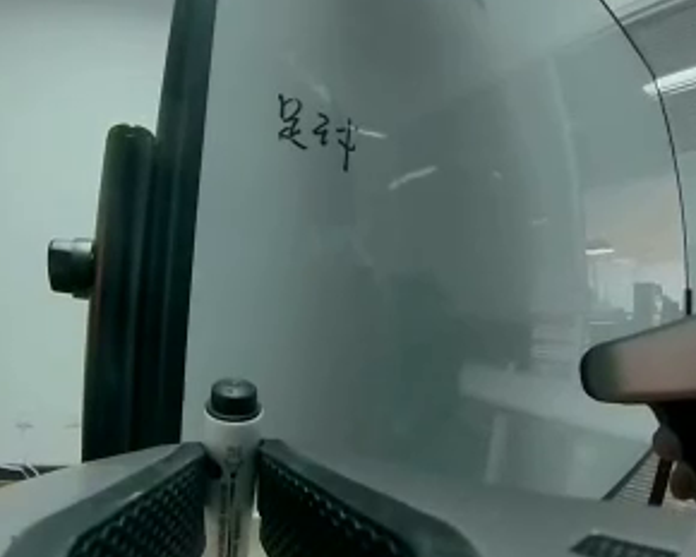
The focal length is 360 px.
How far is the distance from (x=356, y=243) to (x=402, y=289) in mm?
39

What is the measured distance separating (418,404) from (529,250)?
157 millimetres

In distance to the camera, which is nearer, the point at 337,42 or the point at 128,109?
the point at 337,42

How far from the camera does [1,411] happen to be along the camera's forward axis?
3.704 feet

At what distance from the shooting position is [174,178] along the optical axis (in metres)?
0.128

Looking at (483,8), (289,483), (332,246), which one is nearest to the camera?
(289,483)

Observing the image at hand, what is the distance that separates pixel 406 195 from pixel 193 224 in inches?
4.83

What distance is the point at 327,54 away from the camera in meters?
0.181

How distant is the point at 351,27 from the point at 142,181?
0.159 metres

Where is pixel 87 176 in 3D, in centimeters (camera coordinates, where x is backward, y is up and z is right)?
(-143.5, 52.1, -126.1)

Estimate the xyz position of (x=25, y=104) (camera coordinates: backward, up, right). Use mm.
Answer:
(-1218, 907, -1555)

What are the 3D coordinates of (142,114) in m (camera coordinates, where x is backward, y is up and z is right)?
(-1.621, 0.911, -1.062)

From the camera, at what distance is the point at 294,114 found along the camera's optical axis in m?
0.166

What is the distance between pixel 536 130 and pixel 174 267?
32.7 centimetres

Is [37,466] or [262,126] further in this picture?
[37,466]

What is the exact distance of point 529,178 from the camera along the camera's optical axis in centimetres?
29.6

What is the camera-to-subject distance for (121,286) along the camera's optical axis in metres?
0.110

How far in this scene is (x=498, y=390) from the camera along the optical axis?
0.835ft

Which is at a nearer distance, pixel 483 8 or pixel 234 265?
pixel 234 265

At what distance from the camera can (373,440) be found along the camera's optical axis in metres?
0.190

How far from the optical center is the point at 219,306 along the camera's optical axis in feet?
0.468

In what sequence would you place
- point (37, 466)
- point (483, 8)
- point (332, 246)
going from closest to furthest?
1. point (332, 246)
2. point (483, 8)
3. point (37, 466)

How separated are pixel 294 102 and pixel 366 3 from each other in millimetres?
102
